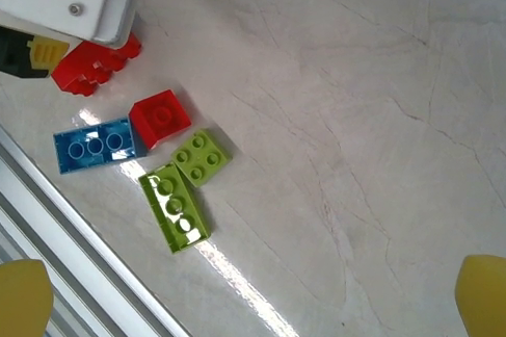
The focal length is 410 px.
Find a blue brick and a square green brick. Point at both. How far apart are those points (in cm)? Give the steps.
Blue brick: at (110, 141), depth ≈ 30.7 cm
Square green brick: at (201, 157), depth ≈ 29.7 cm
Difference across the image ≈ 7.0 cm
Depth difference = 30.7 - 29.7 = 1.0 cm
Straight-line distance = √(difference across the image² + depth difference²) = √(7.0² + 1.0²) = 7.1 cm
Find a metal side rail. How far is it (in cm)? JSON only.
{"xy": [110, 326], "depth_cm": 32.6}
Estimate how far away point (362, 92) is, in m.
0.299
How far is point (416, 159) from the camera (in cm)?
29.3
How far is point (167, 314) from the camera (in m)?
0.318
